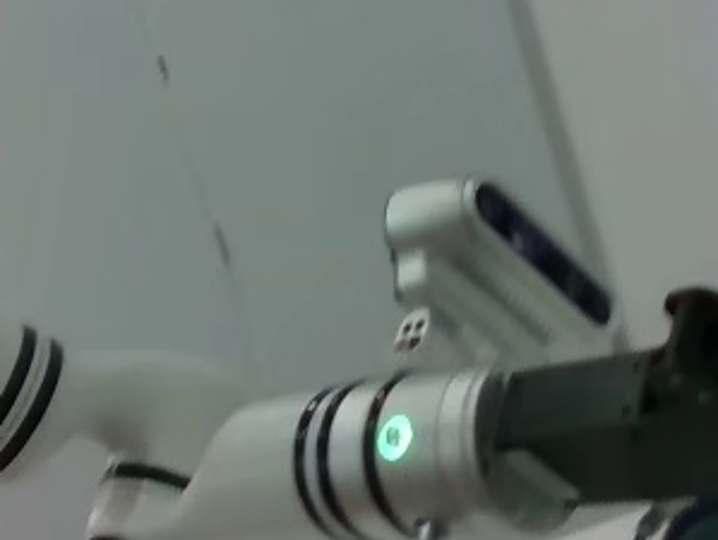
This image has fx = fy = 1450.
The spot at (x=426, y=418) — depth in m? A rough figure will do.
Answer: 0.4 meters.
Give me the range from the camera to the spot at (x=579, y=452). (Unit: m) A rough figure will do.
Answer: 0.4 meters.
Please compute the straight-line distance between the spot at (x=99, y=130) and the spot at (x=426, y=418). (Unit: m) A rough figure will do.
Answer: 1.2 meters.
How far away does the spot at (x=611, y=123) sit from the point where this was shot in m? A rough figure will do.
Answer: 1.4 meters.
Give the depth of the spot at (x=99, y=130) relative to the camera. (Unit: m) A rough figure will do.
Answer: 1.5 meters.
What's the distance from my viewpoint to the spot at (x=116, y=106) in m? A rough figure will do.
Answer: 1.5 meters.
